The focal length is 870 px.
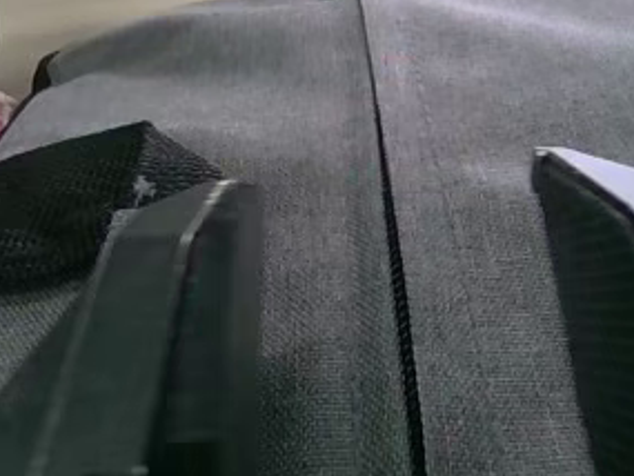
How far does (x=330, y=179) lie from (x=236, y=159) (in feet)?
0.06

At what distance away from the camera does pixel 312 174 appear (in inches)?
5.89

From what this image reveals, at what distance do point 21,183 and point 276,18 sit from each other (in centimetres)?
8.5

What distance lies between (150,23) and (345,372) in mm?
135

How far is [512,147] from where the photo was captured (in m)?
0.15

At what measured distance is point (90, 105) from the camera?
179 mm

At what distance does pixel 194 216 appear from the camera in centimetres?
8.3

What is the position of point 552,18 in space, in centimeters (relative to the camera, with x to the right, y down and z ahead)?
(5.5, -5.1, 20.1)

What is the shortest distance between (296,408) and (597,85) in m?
0.09

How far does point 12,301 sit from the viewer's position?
5.20 inches

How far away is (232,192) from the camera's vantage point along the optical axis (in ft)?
0.31

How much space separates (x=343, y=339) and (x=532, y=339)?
0.02m

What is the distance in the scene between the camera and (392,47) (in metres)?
0.18

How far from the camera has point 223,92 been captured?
0.18 metres

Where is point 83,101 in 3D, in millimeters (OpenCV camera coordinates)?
(-49, -29, 181)

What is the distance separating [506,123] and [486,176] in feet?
0.06

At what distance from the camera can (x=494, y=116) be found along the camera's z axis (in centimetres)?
15.6

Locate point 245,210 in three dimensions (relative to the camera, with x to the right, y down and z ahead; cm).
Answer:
(-0.8, -0.3, 9.6)
